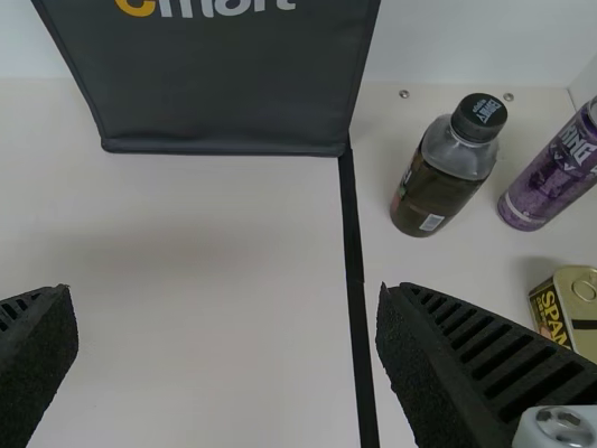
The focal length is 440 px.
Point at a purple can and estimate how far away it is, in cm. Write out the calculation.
Pixel: (566, 162)
Endpoints: (546, 144), (591, 186)
Size in the image = √((591 - 546)² + (186 - 144)²) = 62 px
Physical size ≈ 5.7 cm
Distance from the camera = focal length × physical size / size in the image = 440 × 5.7 / 62 = 40.5 cm
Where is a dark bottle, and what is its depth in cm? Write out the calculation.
Pixel: (442, 168)
Endpoints: (417, 149), (483, 182)
Size in the image = √((483 - 417)² + (182 - 149)²) = 74 px
Physical size ≈ 6.5 cm
Distance from the camera = focal length × physical size / size in the image = 440 × 6.5 / 74 = 38.6 cm
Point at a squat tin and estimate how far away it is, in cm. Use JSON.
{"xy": [577, 315], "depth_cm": 41.2}
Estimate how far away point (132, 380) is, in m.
0.426
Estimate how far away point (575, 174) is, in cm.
40.8
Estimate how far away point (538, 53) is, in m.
0.560
